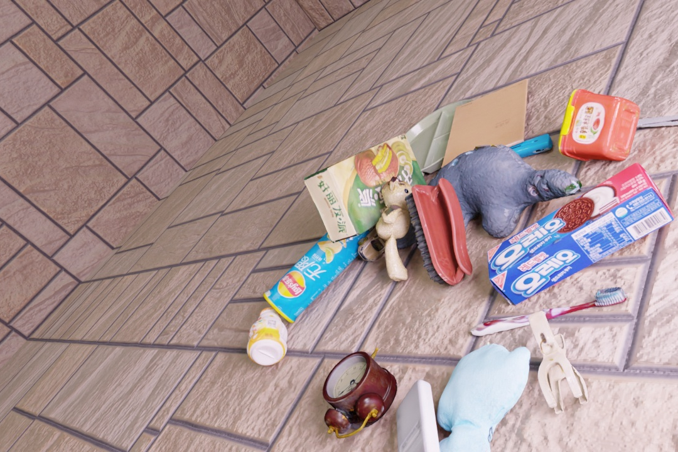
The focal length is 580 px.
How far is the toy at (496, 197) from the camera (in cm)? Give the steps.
Opposite edges: (429, 183), (581, 187)
Physical size across the view ≈ 22.2 cm
Size in pixels = √((581 − 429)² + (187 − 183)²) = 152 px
Depth = focal length × physical size / size in pixels = 580 × 22.2 / 152 = 84.7 cm
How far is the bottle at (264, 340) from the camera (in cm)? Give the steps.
Opposite edges: (266, 307), (266, 365)
Physical size across the view ≈ 9.6 cm
Size in pixels = 365 − 307 = 58 px
Depth = focal length × physical size / size in pixels = 580 × 9.6 / 58 = 96.0 cm
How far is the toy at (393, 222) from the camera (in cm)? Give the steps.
Opposite edges: (394, 176), (390, 279)
Physical size across the view ≈ 15.6 cm
Size in pixels = √((394 − 390)² + (279 − 176)²) = 103 px
Depth = focal length × physical size / size in pixels = 580 × 15.6 / 103 = 87.8 cm
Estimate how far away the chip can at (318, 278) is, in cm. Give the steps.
Opposite edges: (281, 316), (367, 231)
Physical size across the view ≈ 21.1 cm
Size in pixels = √((367 − 281)² + (316 − 231)²) = 121 px
Depth = focal length × physical size / size in pixels = 580 × 21.1 / 121 = 101.1 cm
